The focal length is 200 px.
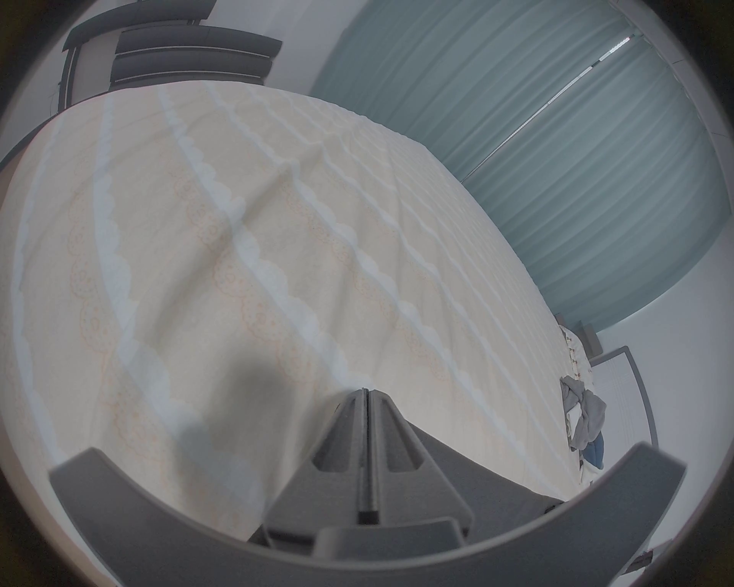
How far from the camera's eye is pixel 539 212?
1.036m

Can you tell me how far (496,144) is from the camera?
988mm

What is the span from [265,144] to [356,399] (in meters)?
0.248

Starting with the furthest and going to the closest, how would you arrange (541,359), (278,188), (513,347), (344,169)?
(541,359)
(513,347)
(344,169)
(278,188)

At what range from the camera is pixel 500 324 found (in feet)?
0.908

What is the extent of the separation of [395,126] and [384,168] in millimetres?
1542

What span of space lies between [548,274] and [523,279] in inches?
37.62

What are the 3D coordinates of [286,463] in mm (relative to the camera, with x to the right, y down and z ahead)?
(-36, 77, 69)

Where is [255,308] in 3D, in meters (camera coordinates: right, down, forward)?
(-0.057, 0.008, 0.095)

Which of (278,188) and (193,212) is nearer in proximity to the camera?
(193,212)

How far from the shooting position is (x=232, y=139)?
0.143m

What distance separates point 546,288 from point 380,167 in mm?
1718

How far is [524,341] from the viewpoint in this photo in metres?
0.324

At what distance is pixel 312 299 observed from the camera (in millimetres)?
118

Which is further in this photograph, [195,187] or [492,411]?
[492,411]

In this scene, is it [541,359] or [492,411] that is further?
[541,359]

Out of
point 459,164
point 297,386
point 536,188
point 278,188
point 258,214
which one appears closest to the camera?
point 297,386

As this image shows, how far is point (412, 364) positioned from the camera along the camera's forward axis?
0.138 metres

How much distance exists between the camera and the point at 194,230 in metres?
0.088

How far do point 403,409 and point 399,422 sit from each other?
55mm

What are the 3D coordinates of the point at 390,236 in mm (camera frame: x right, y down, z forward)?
(26, -60, 202)

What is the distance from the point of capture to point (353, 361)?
0.114 metres

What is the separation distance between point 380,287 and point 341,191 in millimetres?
116
